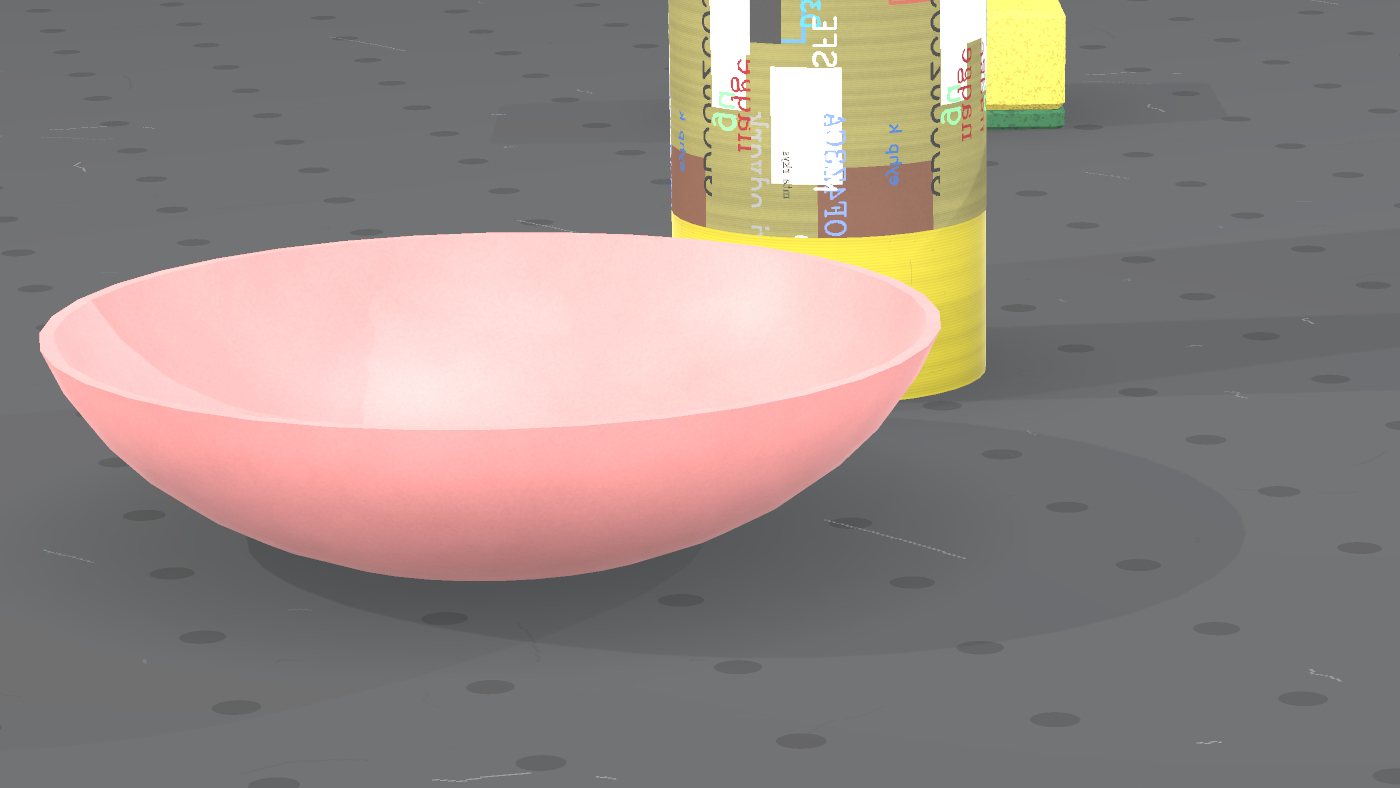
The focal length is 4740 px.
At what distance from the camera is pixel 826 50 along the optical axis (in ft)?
3.603

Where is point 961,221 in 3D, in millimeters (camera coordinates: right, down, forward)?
(62, -41, 1124)

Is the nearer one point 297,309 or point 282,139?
point 297,309

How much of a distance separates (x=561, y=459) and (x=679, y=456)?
0.024 m

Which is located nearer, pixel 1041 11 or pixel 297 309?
pixel 297 309

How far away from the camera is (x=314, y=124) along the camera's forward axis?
1.490m

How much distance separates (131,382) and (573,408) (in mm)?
104

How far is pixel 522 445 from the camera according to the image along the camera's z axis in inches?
35.97

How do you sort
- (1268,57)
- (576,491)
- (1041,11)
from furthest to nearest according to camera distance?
1. (1268,57)
2. (1041,11)
3. (576,491)

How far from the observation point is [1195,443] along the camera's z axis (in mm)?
1077

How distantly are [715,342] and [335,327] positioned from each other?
0.087m

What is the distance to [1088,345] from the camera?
1.175 meters

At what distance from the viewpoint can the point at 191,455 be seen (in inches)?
36.94

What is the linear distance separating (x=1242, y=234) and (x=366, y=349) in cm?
32.3

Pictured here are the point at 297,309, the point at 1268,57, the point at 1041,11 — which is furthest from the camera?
the point at 1268,57

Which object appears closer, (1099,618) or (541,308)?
(1099,618)

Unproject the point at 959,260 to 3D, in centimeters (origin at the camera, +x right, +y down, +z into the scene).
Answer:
(6.2, -3.2, 112.6)

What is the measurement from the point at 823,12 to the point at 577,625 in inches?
8.38

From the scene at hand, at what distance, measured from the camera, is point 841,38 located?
1.098 meters

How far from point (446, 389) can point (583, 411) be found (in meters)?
0.032

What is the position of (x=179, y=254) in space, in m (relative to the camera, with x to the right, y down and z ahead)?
(-0.142, -0.038, 1.297)

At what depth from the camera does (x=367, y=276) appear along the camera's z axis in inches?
42.70

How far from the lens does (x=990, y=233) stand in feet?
4.301
